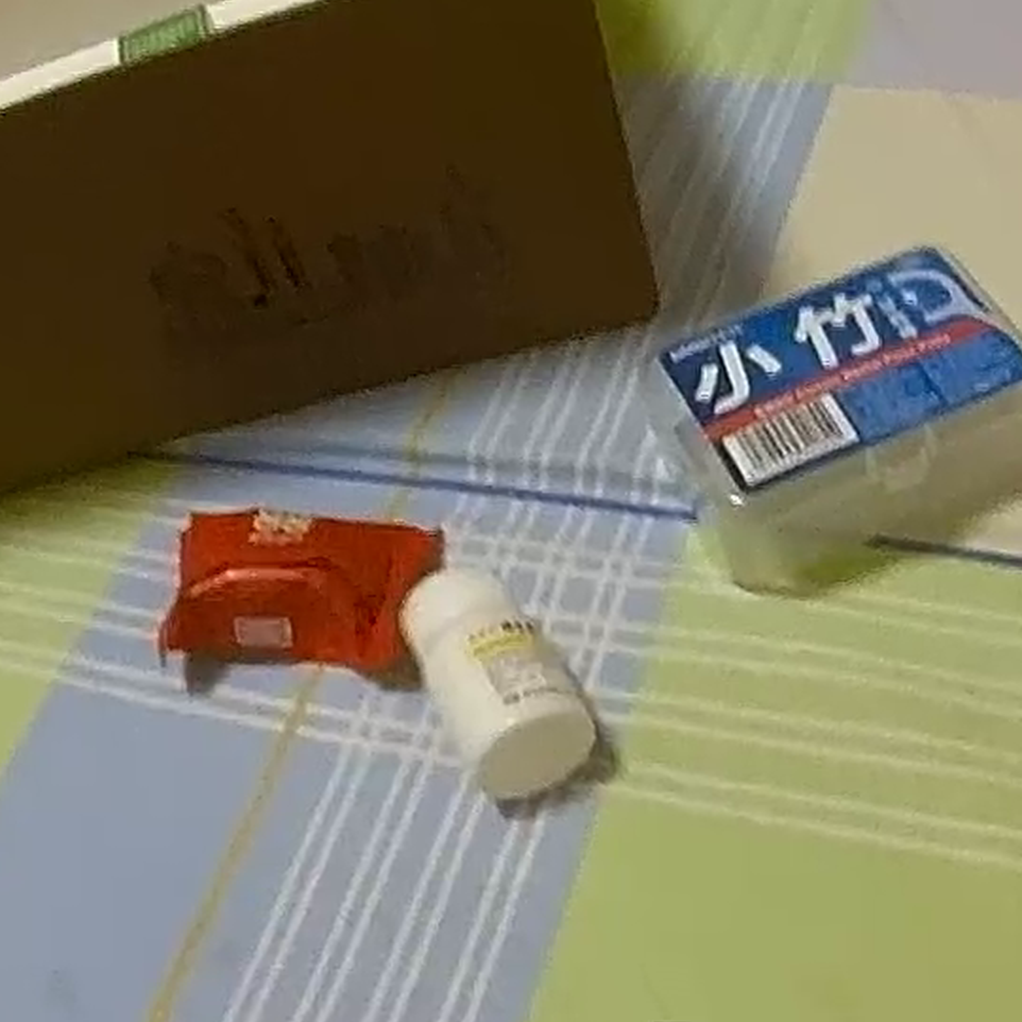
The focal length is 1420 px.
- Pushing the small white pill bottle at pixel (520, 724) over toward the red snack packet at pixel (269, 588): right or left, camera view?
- left
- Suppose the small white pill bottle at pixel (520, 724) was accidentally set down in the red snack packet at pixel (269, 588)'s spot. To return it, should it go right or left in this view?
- right
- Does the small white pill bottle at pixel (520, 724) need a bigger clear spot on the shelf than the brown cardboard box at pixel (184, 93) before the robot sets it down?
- no
